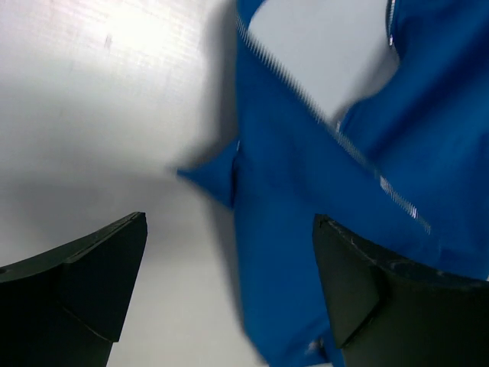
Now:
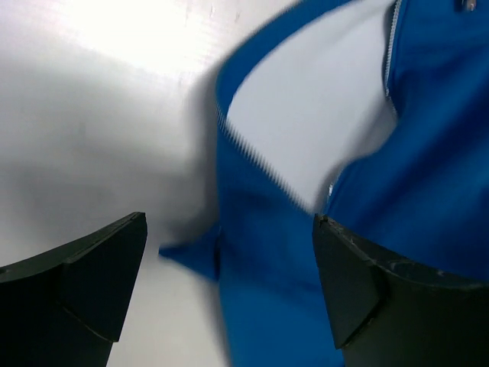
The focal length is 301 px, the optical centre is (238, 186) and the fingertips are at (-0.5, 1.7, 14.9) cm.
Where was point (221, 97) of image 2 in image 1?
[242, 9]
